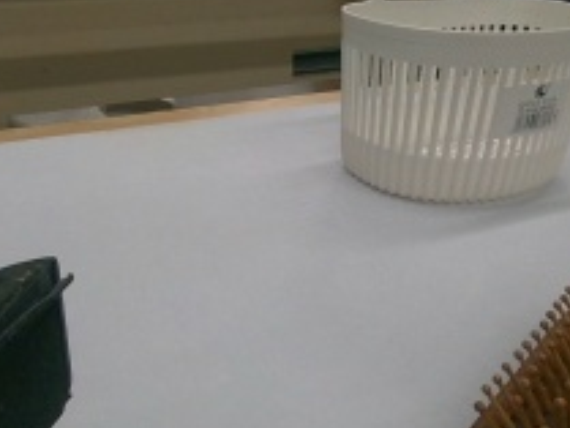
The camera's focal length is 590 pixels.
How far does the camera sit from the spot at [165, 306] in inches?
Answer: 10.4 inches
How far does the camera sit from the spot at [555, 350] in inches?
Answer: 8.3 inches
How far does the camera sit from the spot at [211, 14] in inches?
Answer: 58.7 inches
